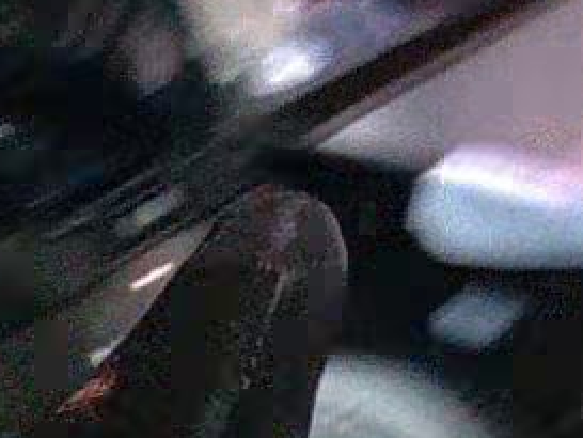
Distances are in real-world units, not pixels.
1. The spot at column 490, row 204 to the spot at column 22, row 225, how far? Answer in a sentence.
They're about 8.5 inches apart.
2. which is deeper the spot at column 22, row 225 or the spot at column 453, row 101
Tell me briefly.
The spot at column 453, row 101, by depth.
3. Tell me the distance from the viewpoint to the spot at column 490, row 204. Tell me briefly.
Approximately 16.1 inches.
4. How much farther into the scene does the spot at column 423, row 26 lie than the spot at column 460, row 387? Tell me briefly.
Around 17.3 inches, I think.
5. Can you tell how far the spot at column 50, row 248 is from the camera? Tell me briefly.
17.1 inches or so.
